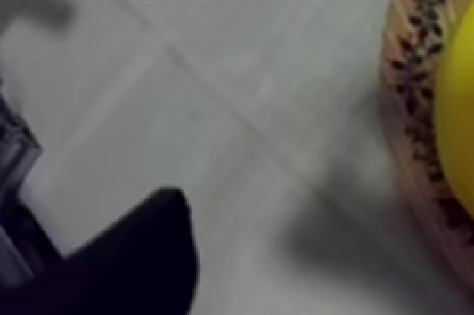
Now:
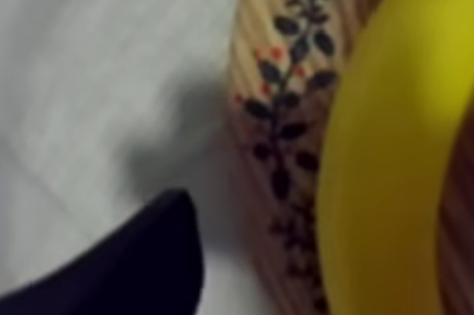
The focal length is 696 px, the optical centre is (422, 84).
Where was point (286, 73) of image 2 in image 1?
[415, 46]
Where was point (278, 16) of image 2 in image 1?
[411, 16]
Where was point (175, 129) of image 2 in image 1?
[347, 80]
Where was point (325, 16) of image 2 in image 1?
[437, 16]
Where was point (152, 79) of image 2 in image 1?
[333, 57]
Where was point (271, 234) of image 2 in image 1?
[405, 134]
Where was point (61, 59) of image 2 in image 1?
[273, 49]
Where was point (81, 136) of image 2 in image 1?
[283, 93]
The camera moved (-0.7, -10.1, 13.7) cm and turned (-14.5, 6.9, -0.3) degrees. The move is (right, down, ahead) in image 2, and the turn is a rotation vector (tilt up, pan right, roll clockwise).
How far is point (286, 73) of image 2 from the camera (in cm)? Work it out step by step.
In image 1: (415, 46)
Lens distortion: small
With the camera's turn undone = (415, 46) rotated by (14.5, -6.9, 0.3) degrees = (329, -139)
Disparity in y = -139 - 73 = -212 px
Pixels from centre = -139 - 84 = -223 px
Depth = (focal length * move down - pixels from centre * move ahead) / disparity = (696 * (-10.1) - (-223) * 13.7) / (-212) = (-7029.6 - (-3055.1)) / (-212) = -3974.5 / (-212) = 18.7 cm
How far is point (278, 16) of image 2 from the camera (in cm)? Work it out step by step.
In image 1: (411, 16)
Lens distortion: small
With the camera's turn undone = (411, 16) rotated by (14.5, -6.9, 0.3) degrees = (324, -173)
Disparity in y = -173 - 16 = -189 px
Pixels from centre = -173 - 84 = -257 px
Depth = (focal length * move down - pixels from centre * move ahead) / disparity = (696 * (-10.1) - (-257) * 13.7) / (-189) = (-7029.6 - (-3520.9)) / (-189) = -3508.7 / (-189) = 18.6 cm
